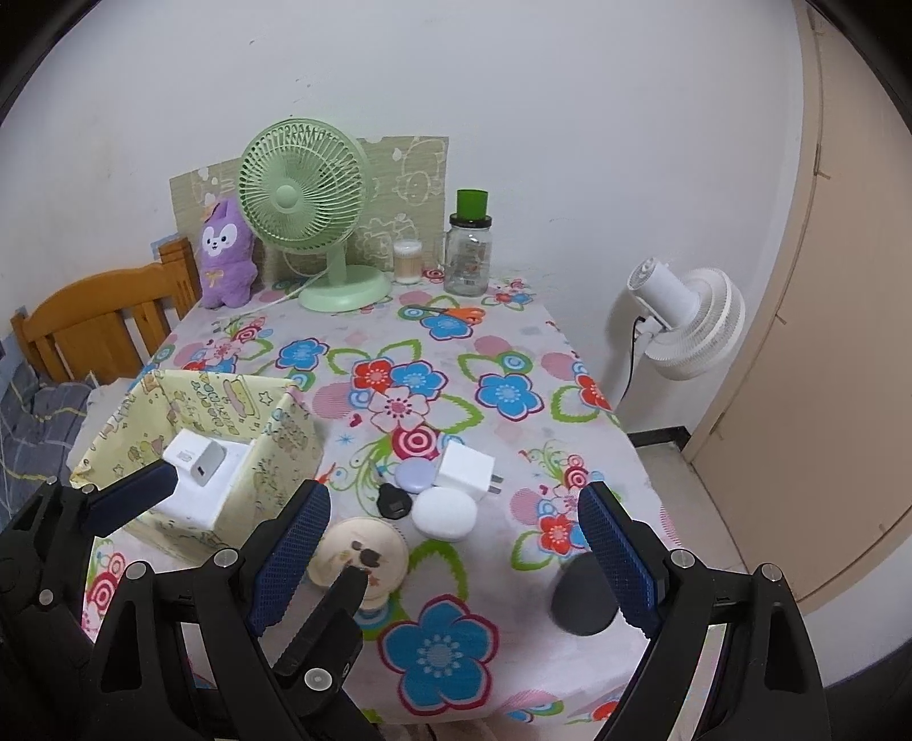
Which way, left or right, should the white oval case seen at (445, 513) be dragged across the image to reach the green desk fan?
Left.
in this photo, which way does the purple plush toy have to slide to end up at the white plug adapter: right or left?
Right.
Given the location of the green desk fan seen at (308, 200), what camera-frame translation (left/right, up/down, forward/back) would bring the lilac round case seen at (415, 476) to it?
Left 16.1 cm, up 33.4 cm, forward 8.7 cm.
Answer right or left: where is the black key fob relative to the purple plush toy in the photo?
Right.
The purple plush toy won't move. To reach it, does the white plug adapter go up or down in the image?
Up.
